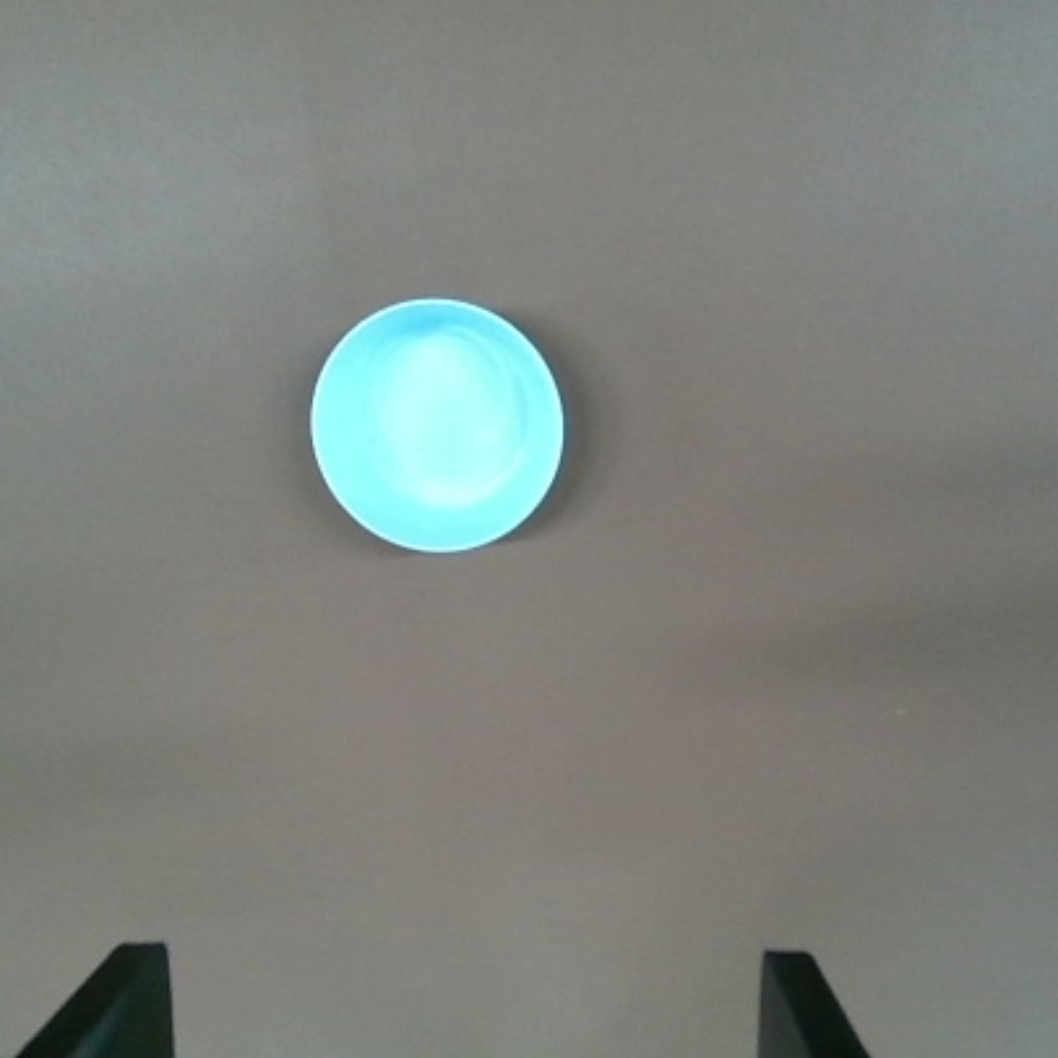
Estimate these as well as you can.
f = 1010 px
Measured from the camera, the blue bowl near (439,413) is 52 cm away.
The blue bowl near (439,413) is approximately 12 cm in width.
